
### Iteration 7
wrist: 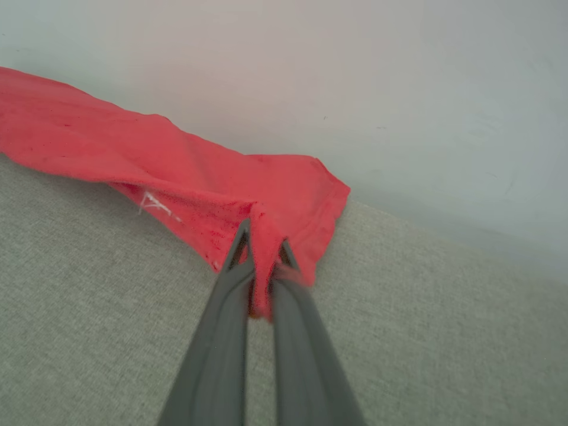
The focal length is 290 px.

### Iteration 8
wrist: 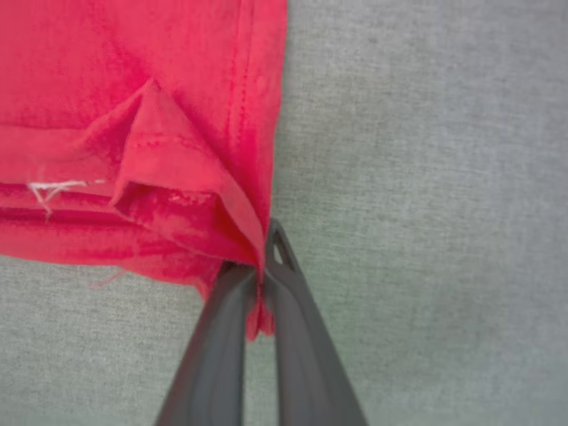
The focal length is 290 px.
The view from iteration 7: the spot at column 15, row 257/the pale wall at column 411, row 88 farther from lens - the pale wall at column 411, row 88
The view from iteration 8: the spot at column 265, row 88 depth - 0.112 m
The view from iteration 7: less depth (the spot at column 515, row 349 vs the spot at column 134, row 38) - the spot at column 515, row 349
